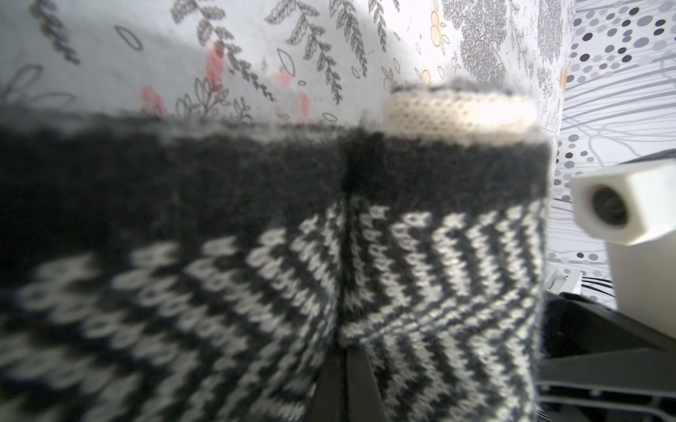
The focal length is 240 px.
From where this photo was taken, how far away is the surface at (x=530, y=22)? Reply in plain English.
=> Approximately 0.258 m.
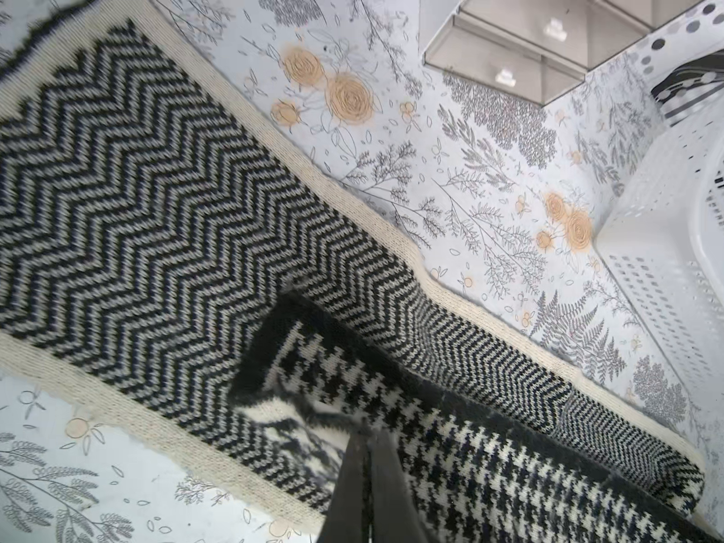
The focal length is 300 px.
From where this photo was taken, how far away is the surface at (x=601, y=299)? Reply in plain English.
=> Approximately 0.342 m.
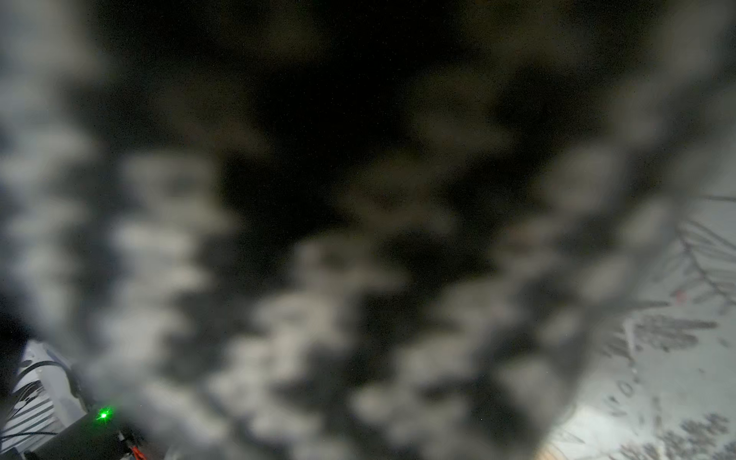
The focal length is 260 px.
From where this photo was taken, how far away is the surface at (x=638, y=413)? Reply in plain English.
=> Approximately 0.083 m.
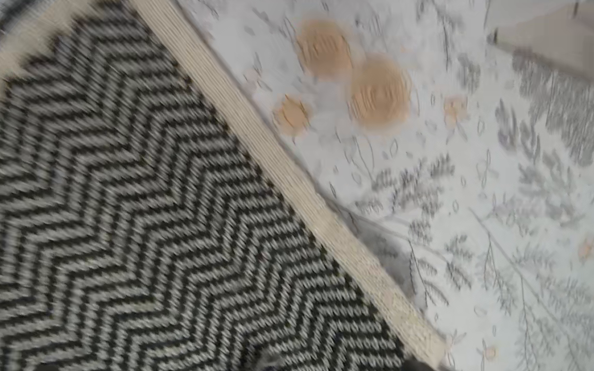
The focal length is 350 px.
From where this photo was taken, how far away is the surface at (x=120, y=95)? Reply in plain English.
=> Approximately 0.155 m.
